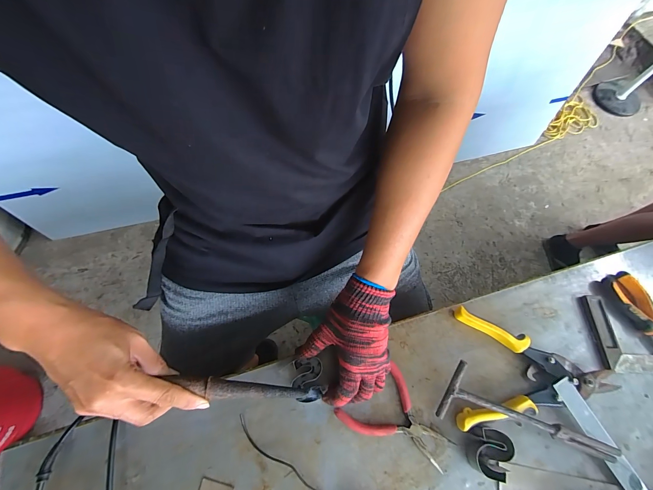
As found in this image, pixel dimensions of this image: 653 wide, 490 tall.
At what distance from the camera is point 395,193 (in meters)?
0.331

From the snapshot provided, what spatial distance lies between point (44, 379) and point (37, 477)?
3.316ft

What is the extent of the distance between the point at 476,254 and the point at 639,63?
67.94 inches

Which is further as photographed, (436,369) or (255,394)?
(436,369)

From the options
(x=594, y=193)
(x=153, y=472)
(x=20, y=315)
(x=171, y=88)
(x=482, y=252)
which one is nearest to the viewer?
(x=171, y=88)

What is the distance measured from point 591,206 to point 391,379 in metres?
1.735

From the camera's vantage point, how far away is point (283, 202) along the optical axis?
312 millimetres

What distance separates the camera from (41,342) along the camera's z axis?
260 mm

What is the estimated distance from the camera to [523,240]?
54.40 inches

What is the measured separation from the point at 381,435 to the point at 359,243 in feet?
0.848

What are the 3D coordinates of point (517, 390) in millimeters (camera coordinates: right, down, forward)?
(271, 206, 404)

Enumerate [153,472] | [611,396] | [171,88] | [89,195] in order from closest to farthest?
[171,88] < [153,472] < [611,396] < [89,195]

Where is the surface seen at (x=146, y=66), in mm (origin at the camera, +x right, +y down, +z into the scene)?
(-106, -105, 169)

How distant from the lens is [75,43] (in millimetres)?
157

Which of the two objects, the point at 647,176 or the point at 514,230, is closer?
the point at 514,230

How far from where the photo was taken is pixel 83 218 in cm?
108.6

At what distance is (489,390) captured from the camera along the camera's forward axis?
40.2 centimetres

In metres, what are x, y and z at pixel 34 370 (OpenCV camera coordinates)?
(-1.057, 0.453, 1.033)

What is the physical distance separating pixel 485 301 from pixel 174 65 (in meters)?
0.485

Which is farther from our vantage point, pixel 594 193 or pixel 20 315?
pixel 594 193

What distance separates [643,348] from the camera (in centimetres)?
44.7

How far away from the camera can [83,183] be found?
1.080 metres

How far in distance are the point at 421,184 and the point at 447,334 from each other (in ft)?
0.809
